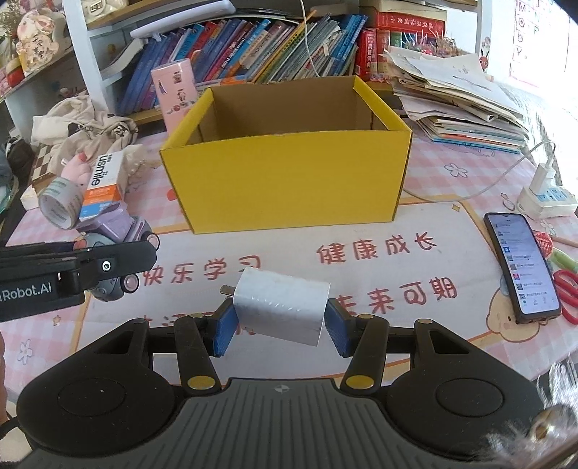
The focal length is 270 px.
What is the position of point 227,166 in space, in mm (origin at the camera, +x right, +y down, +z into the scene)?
(-50, -71, 251)

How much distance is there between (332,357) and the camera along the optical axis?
0.682 feet

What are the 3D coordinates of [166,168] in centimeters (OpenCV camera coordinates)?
(-11.3, -7.2, 24.7)

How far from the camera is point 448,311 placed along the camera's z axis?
8.63 inches

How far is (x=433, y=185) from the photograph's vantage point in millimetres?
346

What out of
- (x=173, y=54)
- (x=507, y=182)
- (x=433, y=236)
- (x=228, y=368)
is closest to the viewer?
(x=228, y=368)

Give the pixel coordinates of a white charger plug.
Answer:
(285, 307)

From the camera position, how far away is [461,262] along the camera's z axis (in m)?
0.25

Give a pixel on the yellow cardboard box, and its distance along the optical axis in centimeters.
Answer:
(285, 177), 26.3 centimeters

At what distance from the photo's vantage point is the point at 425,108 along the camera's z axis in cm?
39.3

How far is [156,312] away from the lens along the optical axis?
0.821ft

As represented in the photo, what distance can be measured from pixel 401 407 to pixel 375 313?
198 millimetres

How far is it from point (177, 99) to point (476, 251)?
1.813 ft

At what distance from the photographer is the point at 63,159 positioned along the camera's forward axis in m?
0.38

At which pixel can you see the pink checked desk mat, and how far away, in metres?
(451, 173), 0.364 metres

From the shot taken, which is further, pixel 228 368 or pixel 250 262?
pixel 250 262

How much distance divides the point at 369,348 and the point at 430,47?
2.421 feet

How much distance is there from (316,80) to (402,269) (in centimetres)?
31.3

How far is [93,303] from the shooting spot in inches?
10.28

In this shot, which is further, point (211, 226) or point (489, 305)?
point (211, 226)
